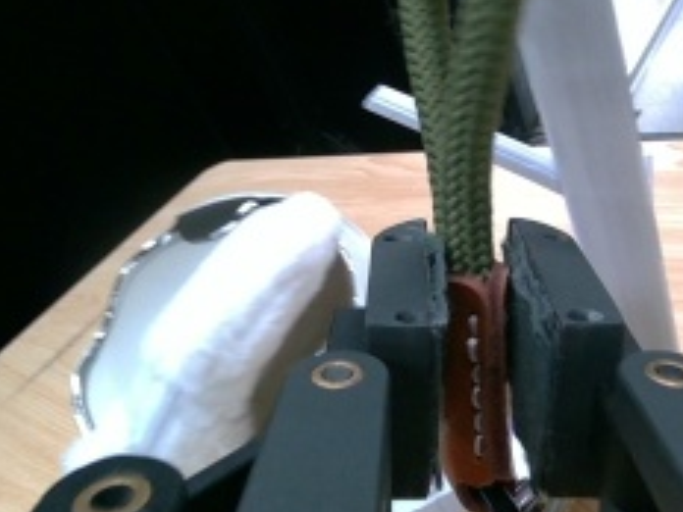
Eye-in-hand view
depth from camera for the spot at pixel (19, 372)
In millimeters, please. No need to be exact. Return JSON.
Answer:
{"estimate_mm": 491}
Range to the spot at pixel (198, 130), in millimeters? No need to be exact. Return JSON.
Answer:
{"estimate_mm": 1388}
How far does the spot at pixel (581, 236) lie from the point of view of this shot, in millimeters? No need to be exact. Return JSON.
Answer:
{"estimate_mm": 143}
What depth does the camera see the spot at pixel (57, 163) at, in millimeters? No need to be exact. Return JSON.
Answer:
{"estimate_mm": 1172}
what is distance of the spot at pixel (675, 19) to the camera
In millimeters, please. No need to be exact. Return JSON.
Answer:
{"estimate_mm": 1889}
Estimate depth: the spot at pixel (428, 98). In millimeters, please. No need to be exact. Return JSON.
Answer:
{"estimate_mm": 93}
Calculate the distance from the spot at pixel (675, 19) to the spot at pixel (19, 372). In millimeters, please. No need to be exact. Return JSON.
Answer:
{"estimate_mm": 2074}
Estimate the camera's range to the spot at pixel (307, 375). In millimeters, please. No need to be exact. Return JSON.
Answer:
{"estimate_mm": 75}
